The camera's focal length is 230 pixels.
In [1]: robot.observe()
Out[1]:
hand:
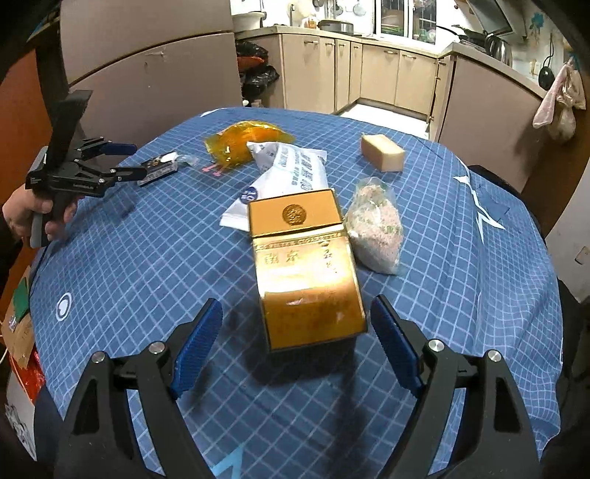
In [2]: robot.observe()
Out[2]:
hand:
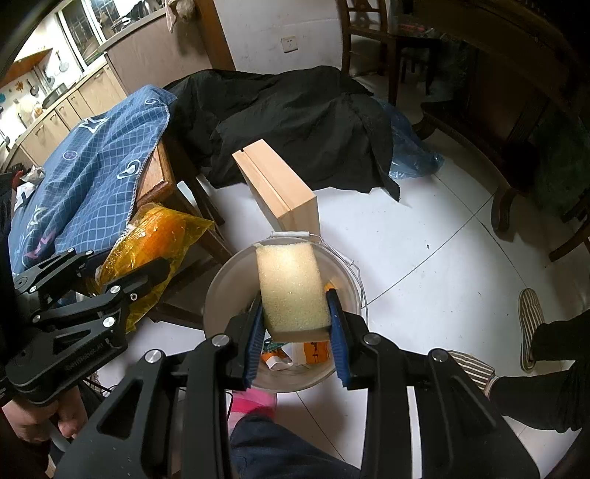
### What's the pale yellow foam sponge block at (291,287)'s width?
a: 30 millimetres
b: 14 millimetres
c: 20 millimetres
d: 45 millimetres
a

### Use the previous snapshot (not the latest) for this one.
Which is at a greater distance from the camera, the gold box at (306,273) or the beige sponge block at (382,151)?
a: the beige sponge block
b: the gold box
a

